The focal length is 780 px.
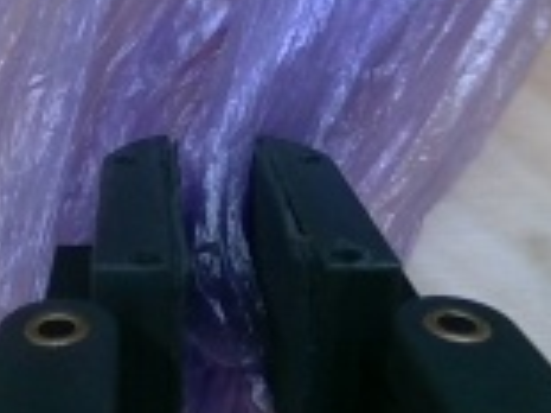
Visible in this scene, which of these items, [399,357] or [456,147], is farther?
[456,147]

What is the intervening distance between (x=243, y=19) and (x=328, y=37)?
0.012 m

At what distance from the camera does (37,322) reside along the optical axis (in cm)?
6.6

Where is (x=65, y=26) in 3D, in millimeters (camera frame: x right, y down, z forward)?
(-31, -26, 109)

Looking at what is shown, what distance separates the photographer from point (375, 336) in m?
0.074

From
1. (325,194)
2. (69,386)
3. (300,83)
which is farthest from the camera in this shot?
(300,83)

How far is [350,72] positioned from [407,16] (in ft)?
0.049

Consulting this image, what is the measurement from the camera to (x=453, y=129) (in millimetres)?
109

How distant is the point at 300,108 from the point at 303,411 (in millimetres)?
43

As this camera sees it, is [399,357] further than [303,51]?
No

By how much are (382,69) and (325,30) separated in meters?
0.011

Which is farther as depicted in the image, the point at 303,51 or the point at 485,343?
the point at 303,51

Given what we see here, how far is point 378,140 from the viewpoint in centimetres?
10.7

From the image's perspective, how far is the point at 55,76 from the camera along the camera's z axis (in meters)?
0.105

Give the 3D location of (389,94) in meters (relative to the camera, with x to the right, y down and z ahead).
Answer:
(0.015, -0.016, 0.111)

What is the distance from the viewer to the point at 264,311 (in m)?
0.088

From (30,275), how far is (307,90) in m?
0.043

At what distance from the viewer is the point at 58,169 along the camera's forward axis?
98 millimetres

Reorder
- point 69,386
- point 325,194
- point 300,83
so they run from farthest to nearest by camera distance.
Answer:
point 300,83 → point 325,194 → point 69,386

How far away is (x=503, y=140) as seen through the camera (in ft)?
0.406

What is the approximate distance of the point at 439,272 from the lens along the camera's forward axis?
121mm

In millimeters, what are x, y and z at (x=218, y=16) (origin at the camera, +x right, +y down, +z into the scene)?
(-8, -27, 110)
